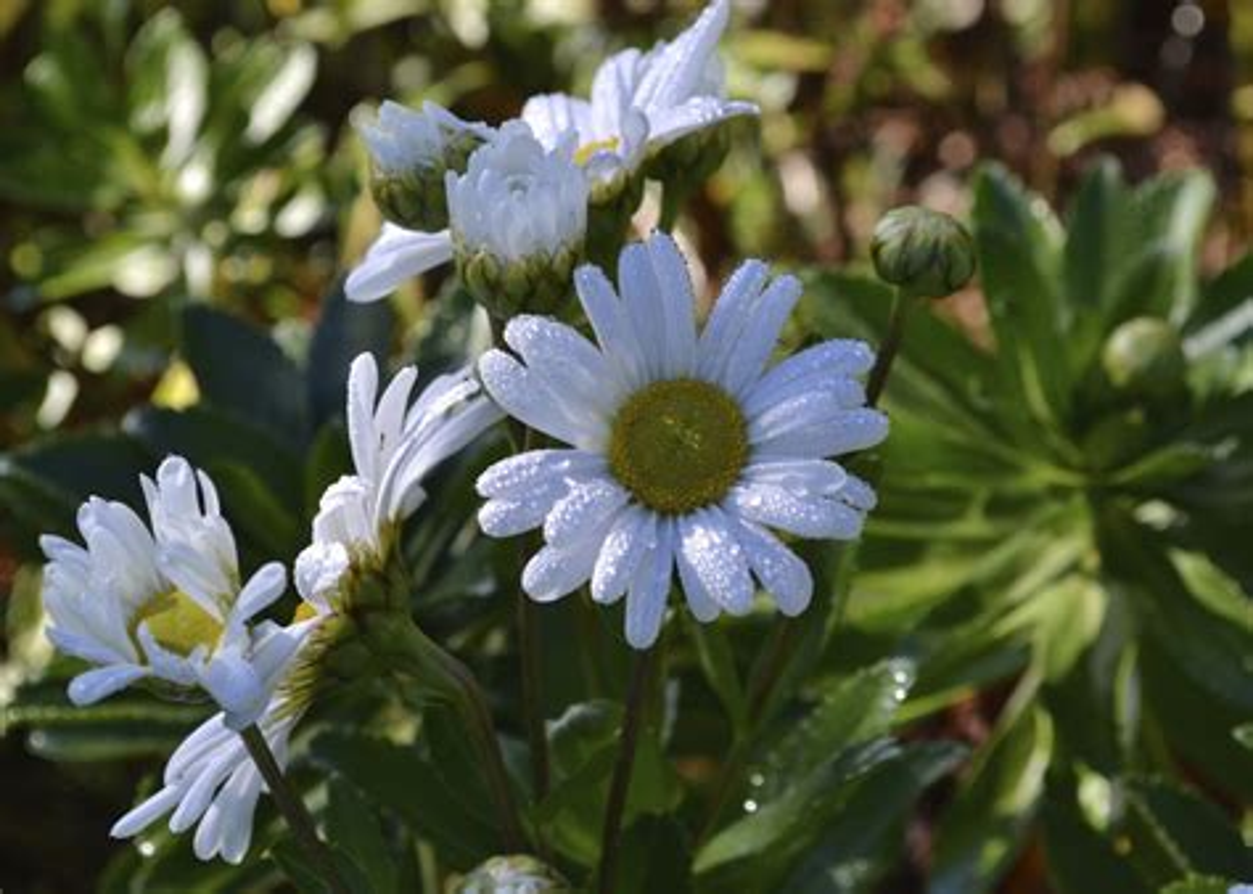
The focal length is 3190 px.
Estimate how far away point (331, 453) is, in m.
0.573
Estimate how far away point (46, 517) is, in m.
0.591
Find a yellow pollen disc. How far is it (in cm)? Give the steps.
Location: (678, 445)
Edge pixels: (611, 472), (744, 419)
Size in pixels = √((744 - 611)² + (472 - 419)²) = 143 px
Real size ≈ 2.0 cm
Depth = focal length · real size / size in pixels = 3190 · 2.0 / 143 = 44.6 cm
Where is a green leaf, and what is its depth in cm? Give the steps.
Location: (1024, 292)
Edge pixels: (997, 167), (1053, 421)
Size in pixels = √((1053 - 997)² + (421 - 167)²) = 260 px
Real size ≈ 4.9 cm
Depth = focal length · real size / size in pixels = 3190 · 4.9 / 260 = 60.1 cm
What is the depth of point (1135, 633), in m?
0.607
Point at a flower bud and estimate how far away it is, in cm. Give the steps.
Location: (519, 223)
Edge pixels: (516, 313), (522, 122)
Size in pixels = √((522 - 516)² + (313 - 122)²) = 191 px
Real size ≈ 2.7 cm
Depth = focal length · real size / size in pixels = 3190 · 2.7 / 191 = 45.1 cm
